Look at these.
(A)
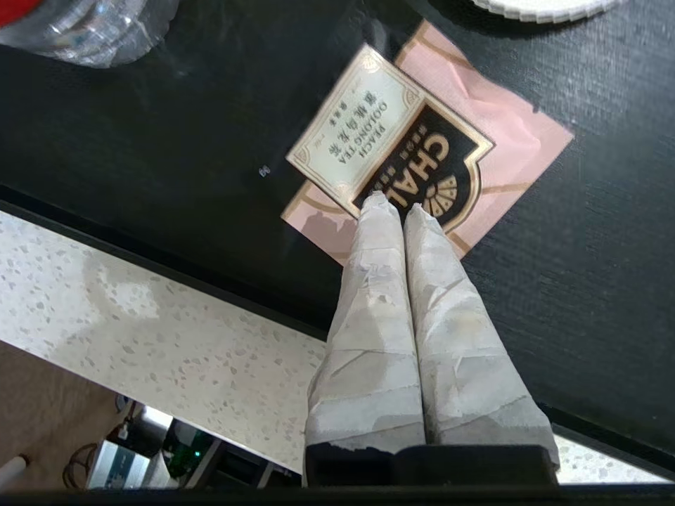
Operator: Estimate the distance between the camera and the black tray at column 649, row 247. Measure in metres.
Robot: 0.161 metres.
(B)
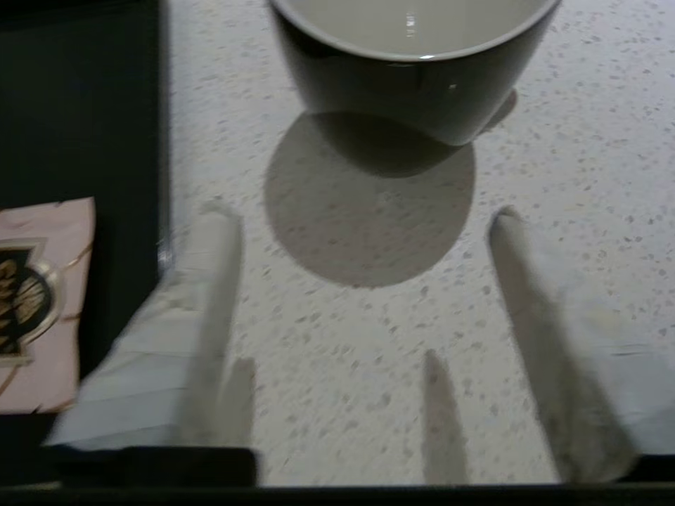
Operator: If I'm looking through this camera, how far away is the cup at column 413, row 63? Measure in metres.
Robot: 0.113 metres.
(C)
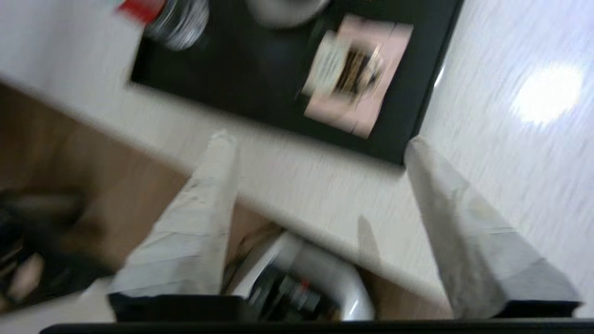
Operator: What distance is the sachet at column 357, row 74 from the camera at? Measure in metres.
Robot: 0.250 metres.
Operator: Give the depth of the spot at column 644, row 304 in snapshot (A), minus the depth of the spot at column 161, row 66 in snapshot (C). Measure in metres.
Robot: -0.196 metres.
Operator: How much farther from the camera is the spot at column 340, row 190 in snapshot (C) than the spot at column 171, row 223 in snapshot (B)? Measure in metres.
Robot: 0.055 metres.
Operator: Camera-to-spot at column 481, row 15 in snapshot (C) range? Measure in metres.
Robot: 0.225 metres.
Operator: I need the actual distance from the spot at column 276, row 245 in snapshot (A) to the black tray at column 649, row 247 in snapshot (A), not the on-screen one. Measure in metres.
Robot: 0.140 metres.
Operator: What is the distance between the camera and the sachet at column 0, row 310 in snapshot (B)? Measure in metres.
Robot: 0.187 metres.
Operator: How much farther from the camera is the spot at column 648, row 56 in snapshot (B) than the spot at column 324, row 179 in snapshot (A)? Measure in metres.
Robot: 0.045 metres.
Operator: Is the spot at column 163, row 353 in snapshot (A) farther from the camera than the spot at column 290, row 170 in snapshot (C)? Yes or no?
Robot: No.
